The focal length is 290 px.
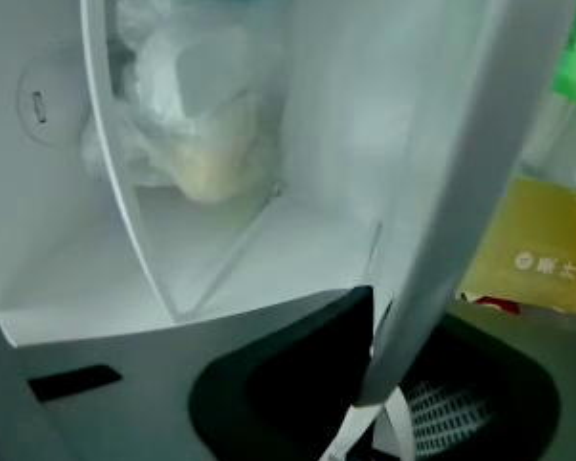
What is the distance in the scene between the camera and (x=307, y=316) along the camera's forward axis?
9.1 cm

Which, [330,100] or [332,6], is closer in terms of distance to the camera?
[332,6]

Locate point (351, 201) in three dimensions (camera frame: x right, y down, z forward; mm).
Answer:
(102, -45, 476)

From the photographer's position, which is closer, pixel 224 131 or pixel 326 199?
pixel 224 131

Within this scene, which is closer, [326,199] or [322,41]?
[322,41]

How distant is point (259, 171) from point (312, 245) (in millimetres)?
135

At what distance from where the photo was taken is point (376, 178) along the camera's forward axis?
429 millimetres

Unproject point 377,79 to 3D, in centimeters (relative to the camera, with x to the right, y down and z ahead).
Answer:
(11.0, -19.4, 33.1)

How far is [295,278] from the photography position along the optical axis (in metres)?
0.406

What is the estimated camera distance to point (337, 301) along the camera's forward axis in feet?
0.328

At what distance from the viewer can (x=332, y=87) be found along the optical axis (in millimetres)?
367

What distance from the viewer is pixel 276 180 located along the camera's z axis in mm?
501

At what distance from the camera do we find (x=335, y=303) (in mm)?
99

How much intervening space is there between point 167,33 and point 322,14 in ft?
0.691

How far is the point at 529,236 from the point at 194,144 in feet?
1.044

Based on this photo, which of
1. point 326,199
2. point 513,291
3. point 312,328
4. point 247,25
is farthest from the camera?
point 326,199

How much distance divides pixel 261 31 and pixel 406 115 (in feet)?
0.716

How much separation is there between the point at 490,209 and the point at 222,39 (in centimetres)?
29.4

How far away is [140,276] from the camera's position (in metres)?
0.401

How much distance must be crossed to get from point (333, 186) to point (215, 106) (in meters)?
0.242

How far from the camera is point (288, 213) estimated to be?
49.3 cm

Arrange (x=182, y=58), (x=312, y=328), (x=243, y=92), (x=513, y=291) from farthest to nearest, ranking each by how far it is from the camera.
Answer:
(x=243, y=92), (x=182, y=58), (x=513, y=291), (x=312, y=328)

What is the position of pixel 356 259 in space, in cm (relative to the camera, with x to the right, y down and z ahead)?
(9.7, 4.4, 42.5)
